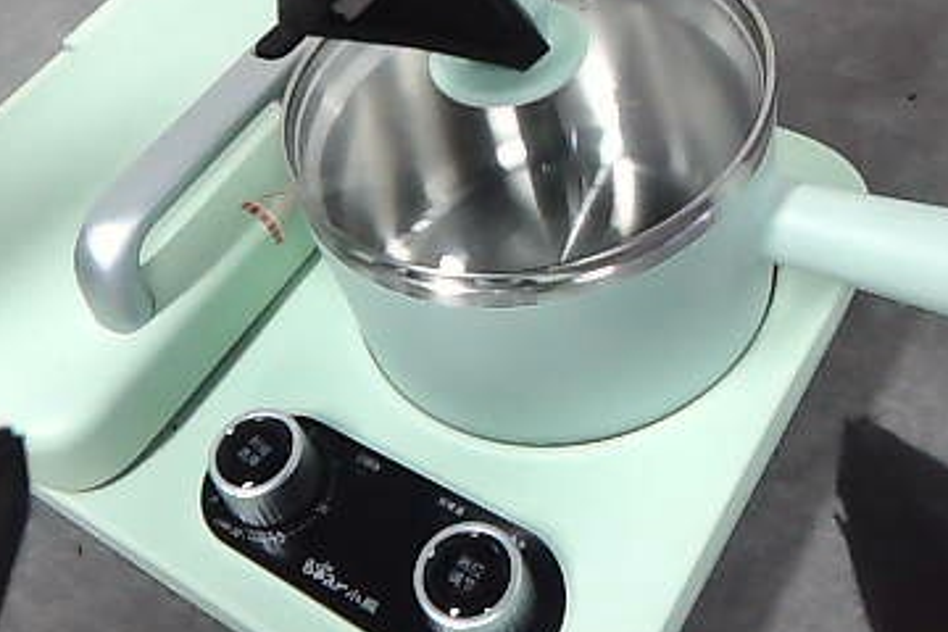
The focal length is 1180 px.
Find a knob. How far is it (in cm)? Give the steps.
Location: (472, 570)
Endpoints: (424, 615), (525, 564)
Size in the image = sqrt((525 - 424)^2 + (615 - 564)^2) = 113 px
True size ≈ 3.3 cm
Distance = focal length * true size / size in the image = 1180 * 3.3 / 113 = 34.5 cm
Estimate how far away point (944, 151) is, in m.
0.51
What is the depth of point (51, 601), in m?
0.46
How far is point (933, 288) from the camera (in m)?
0.34
